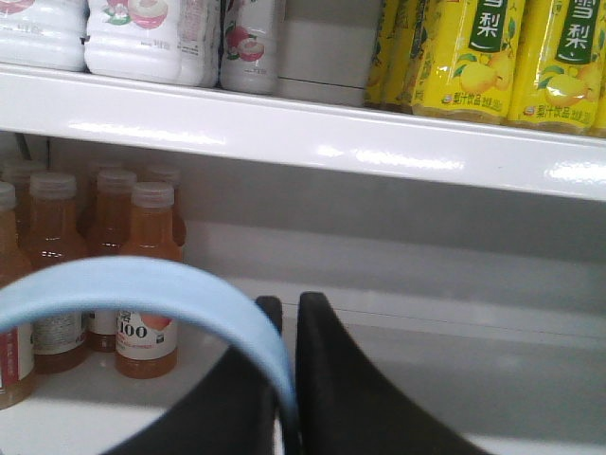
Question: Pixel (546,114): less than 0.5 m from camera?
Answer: yes

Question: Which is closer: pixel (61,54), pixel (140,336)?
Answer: pixel (61,54)

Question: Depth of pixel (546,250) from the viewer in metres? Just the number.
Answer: 0.640

